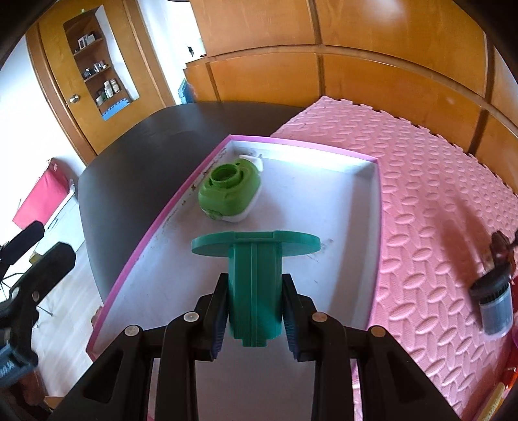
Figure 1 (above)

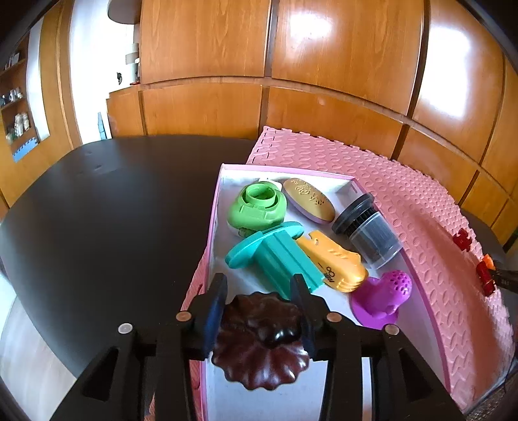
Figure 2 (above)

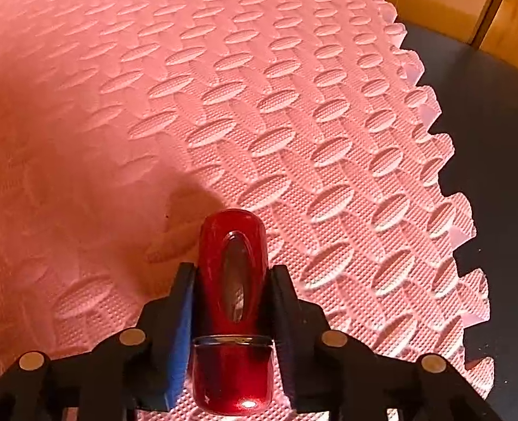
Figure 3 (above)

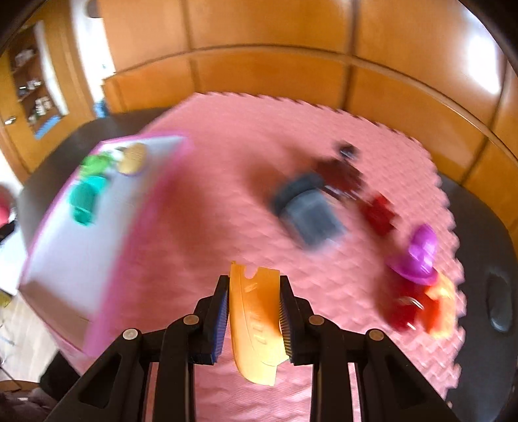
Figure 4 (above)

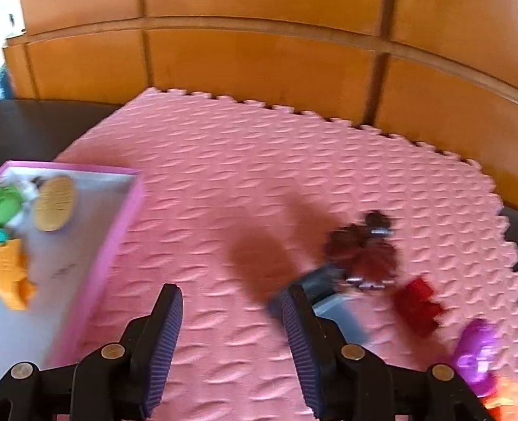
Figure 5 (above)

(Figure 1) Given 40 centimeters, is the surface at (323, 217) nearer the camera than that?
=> Yes
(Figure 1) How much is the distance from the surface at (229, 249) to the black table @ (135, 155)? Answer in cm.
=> 51.4 centimeters
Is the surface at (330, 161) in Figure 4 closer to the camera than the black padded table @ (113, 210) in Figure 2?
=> Yes
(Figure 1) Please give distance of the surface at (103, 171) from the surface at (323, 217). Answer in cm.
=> 64.6 centimeters
